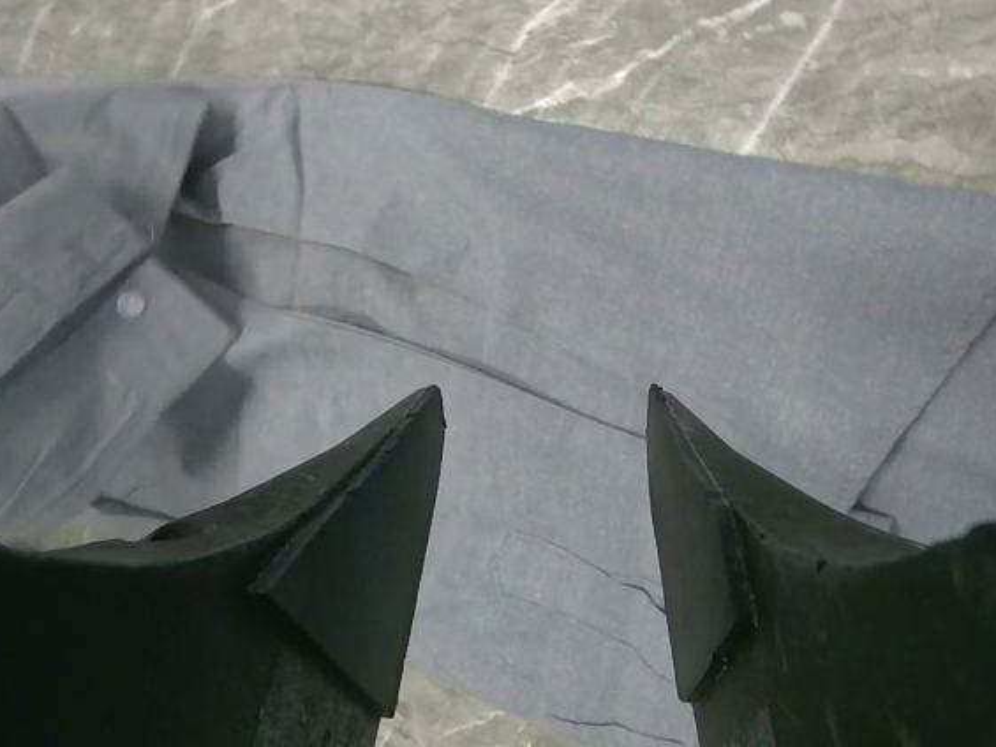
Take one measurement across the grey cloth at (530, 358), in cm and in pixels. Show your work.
Actual size: about 25.1 cm
Edge pixels: (475, 693), (569, 128)
Size in the image = sqrt((569 - 475)^2 + (693 - 128)^2) = 573 px
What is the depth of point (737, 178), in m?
0.253
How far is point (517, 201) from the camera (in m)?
0.290
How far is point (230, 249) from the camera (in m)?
0.356
